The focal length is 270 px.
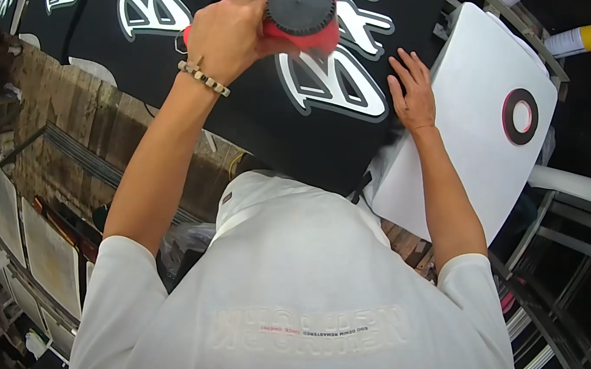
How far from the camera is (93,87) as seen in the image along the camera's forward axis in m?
1.254

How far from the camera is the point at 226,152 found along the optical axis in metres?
1.372

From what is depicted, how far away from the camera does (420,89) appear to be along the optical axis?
0.444 meters

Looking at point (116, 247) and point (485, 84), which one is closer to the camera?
point (116, 247)

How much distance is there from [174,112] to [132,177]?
9.1 cm

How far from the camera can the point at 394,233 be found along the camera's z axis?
4.737 ft

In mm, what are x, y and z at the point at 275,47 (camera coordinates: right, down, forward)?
(-22, -166, 294)

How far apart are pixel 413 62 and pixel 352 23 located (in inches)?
5.73

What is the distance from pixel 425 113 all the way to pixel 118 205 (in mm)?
525

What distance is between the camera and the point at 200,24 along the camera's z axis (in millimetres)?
242

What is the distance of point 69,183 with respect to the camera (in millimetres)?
1459

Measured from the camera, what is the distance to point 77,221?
1.562 meters

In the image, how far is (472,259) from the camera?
0.950ft

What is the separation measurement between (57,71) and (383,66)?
81.81 inches

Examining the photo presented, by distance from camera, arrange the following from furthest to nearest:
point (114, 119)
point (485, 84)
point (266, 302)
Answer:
point (114, 119), point (485, 84), point (266, 302)

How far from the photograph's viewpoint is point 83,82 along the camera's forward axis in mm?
1243

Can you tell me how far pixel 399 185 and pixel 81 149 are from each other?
188.5cm

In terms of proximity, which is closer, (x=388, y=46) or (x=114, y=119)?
(x=388, y=46)

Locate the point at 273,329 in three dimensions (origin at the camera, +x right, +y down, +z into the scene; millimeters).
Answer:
(-17, 125, 205)

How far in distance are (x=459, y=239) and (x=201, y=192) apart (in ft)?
4.210

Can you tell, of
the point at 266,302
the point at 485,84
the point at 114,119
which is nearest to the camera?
the point at 266,302

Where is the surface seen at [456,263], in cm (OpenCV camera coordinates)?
(21.5, 10.9, 29.9)
